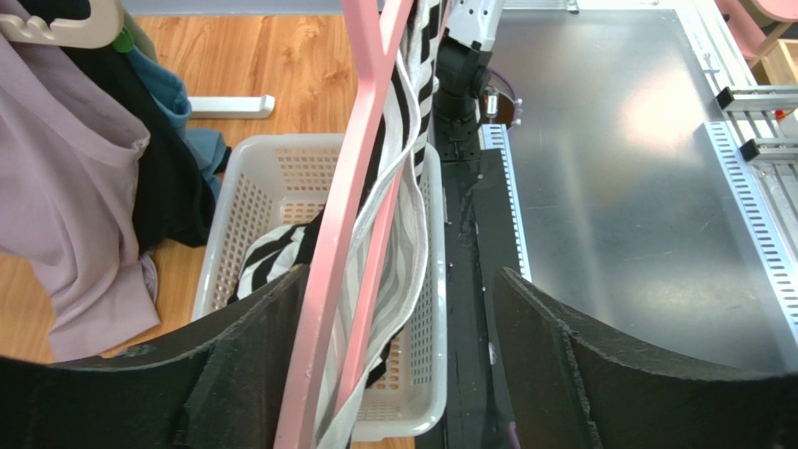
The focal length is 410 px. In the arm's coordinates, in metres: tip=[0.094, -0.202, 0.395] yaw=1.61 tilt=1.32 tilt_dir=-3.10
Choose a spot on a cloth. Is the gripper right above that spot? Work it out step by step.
Cloth: at (73, 139)
Spot straight below the gripper: (409, 378)
Offset right in the picture ≈ -0.274 m
Offset up in the picture ≈ 0.157 m
Picture right, in the arm's axes = (cos(yaw), sin(yaw)) = (cos(1.61), sin(1.61)) = (-0.039, 0.999)
Picture up, in the arm's axes = (-sin(yaw), cos(yaw)) = (-0.999, -0.039)
Move = offset right × picture right + offset up × picture up = -0.274 × (-0.039, 0.999) + 0.157 × (-0.999, -0.039) = (-0.146, -0.280) m
New position = tip + move = (0.094, -0.202) + (-0.146, -0.280) = (-0.052, -0.482) m
Length of the move = √((-0.146)² + (-0.280)²) = 0.316 m
Lined up (within 0.02 m)? 0.316 ≥ 0.02, so no
